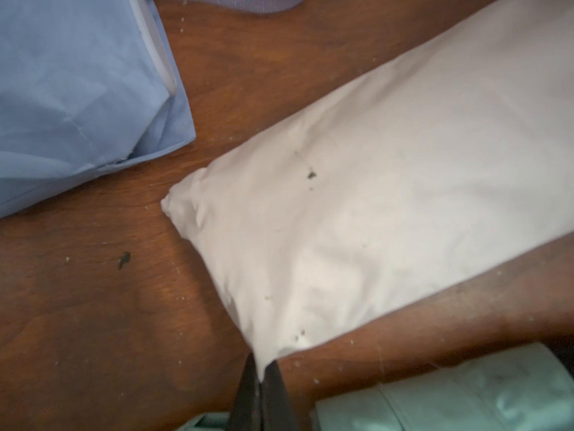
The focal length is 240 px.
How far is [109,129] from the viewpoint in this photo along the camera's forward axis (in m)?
0.082

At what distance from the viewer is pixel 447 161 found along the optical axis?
8.2 cm

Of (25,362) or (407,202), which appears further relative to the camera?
(25,362)

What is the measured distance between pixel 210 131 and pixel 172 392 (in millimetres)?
115

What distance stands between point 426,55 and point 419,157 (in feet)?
0.146

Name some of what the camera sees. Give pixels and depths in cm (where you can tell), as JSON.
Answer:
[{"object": "lavender fabric sleeve", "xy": [36, 112], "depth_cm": 7.9}, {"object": "mint rolled umbrella", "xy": [482, 392]}, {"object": "pale-pink fabric sleeve", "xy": [389, 187], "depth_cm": 8.2}]

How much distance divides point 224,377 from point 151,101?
111mm

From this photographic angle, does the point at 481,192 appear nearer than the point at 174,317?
Yes

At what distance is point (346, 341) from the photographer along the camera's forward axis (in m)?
0.105

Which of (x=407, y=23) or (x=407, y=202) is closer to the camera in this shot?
(x=407, y=202)

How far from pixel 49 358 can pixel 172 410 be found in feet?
0.217

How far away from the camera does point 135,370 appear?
0.346ft

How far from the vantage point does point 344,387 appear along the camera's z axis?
0.348 feet

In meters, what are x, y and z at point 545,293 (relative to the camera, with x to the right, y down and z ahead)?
(0.103, 0.030, 0.108)

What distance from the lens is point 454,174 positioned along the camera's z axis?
8.2 cm

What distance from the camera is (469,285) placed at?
0.106m

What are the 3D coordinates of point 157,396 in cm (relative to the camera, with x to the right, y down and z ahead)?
(-6.1, 8.0, 10.6)

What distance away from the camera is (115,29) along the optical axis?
0.078 meters
